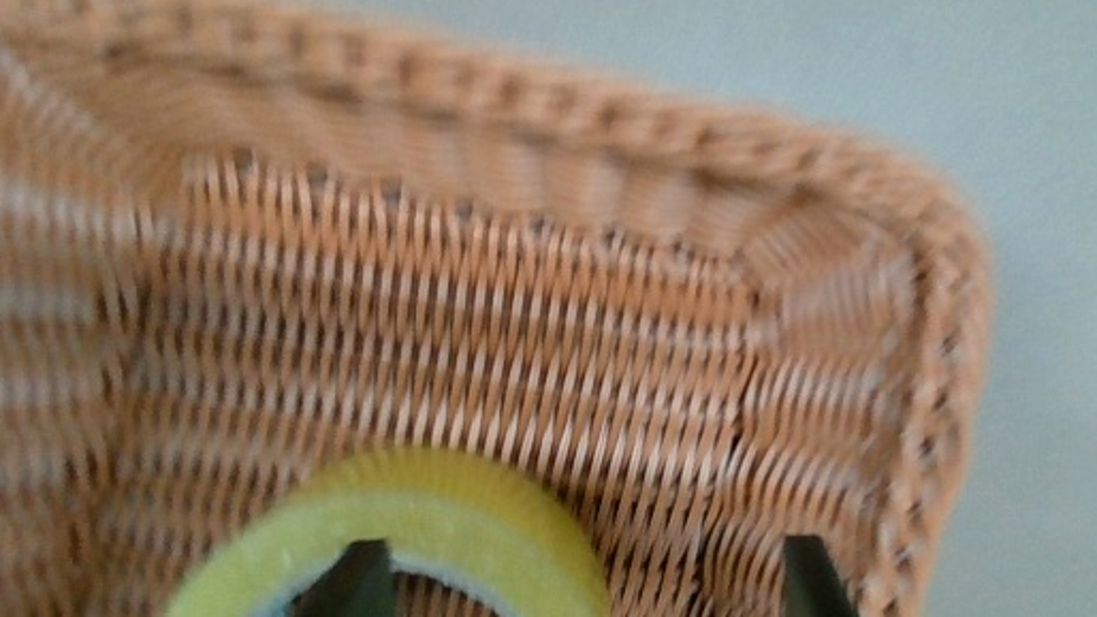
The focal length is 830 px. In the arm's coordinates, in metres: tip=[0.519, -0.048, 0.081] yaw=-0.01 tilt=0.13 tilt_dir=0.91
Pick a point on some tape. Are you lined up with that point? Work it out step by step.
Tape: at (449, 515)
Going straight down, the gripper lands at: (581, 476)
Gap right in the picture ≈ -0.030 m
Gap up in the picture ≈ 0.005 m (as if seen from straight overhead; perspective puts the point's pixel below the landing spot)
Picture right, in the arm's axes = (cos(yaw), sin(yaw)) = (cos(-0.01), sin(-0.01)) = (1.000, -0.010)
Picture up, in the arm's axes = (-sin(yaw), cos(yaw)) = (0.010, 1.000)
Move = gap right × picture right + gap up × picture up = -0.030 × (1.000, -0.010) + 0.005 × (0.010, 1.000) = (-0.030, 0.005) m
New position = tip + move = (0.519, -0.048) + (-0.030, 0.005) = (0.489, -0.043) m
Distance to move = √((-0.030)² + 0.005²) = 0.030 m
Lined up (within 0.02 m)? 0.030 ≥ 0.02, so no
